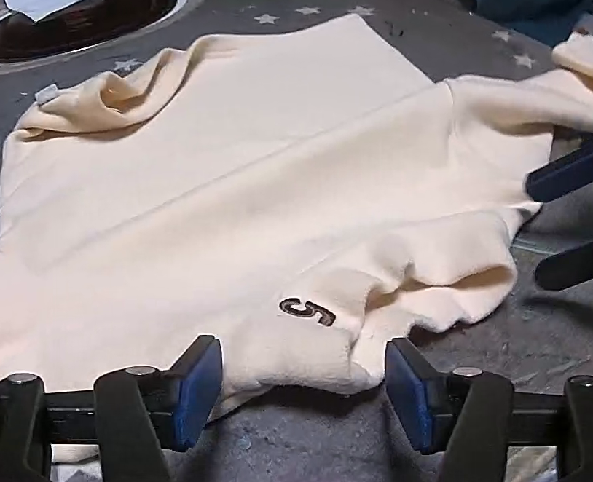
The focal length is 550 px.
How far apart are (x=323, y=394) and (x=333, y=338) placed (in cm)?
3.2

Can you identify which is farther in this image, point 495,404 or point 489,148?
point 489,148

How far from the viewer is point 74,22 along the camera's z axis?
0.52 m

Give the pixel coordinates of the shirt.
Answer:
[228, 170]

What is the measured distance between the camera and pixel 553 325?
0.21 meters

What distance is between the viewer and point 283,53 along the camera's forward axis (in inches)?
15.30

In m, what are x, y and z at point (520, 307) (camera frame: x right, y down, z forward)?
(0.096, 0.029, 0.218)

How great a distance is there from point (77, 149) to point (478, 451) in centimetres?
28.9

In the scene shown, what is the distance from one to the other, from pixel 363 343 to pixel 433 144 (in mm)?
133

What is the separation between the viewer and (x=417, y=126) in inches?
10.83

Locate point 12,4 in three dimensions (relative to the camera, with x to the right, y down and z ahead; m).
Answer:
(-0.367, -0.300, 0.580)

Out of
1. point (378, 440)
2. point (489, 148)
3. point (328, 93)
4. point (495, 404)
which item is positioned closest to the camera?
point (495, 404)

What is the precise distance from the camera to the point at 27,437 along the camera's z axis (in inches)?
2.90

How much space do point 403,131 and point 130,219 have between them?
0.468ft

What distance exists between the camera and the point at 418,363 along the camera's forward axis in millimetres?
122

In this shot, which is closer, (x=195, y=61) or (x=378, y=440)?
(x=378, y=440)

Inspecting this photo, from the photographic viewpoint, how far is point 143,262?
0.23 meters

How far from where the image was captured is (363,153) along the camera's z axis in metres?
0.27
